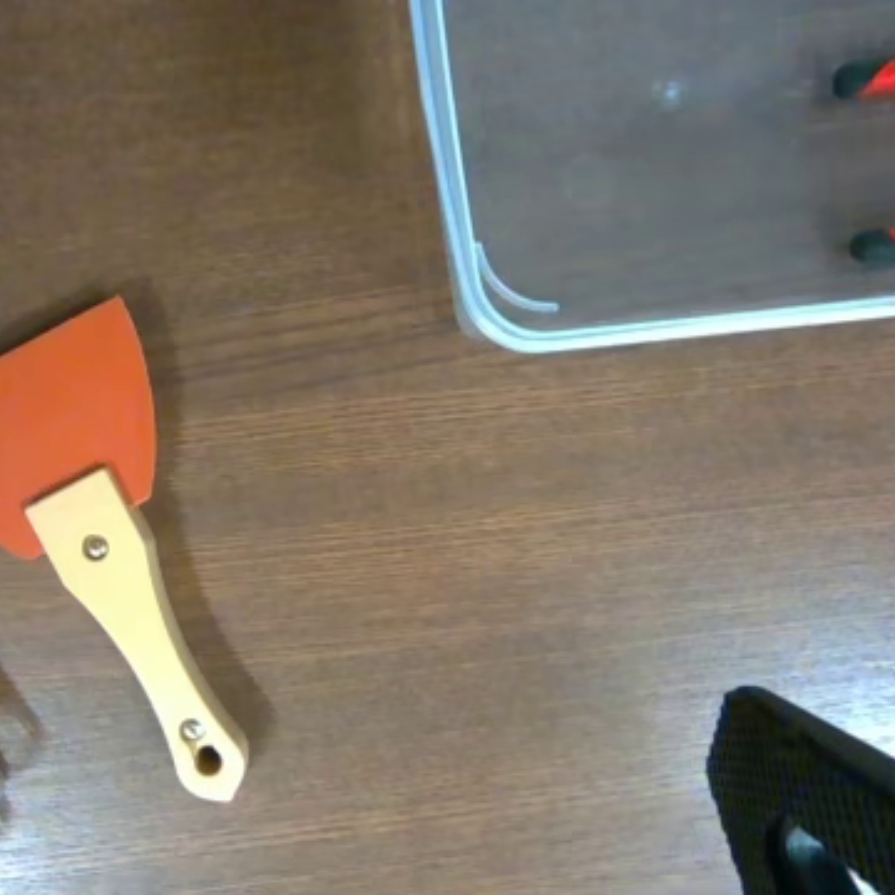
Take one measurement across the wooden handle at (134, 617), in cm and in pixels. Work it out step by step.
Actual size ~ 12.8 cm
Edge pixels: (68, 485), (225, 799)
Size in the image = sqrt((225 - 68)**2 + (799 - 485)**2) = 351 px
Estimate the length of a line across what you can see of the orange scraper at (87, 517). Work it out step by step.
Actual size ~ 17.9 cm
Edge pixels: (3, 357), (233, 792)
Size in the image = sqrt((233 - 3)**2 + (792 - 357)**2) = 492 px
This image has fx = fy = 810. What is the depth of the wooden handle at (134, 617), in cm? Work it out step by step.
Distance from the camera = focal length * actual size / size in the image = 810 * 12.8 / 351 = 29.5 cm
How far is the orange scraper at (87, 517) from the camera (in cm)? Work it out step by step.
Distance from the camera = focal length * actual size / size in the image = 810 * 17.9 / 492 = 29.5 cm
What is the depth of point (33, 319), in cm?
30.5
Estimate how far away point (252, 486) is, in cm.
30.4
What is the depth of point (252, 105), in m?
0.299
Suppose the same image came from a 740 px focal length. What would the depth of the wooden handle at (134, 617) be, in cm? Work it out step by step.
Distance from the camera = focal length * actual size / size in the image = 740 * 12.8 / 351 = 27.0 cm
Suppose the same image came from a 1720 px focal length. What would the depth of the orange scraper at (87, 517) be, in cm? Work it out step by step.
Distance from the camera = focal length * actual size / size in the image = 1720 * 17.9 / 492 = 62.6 cm
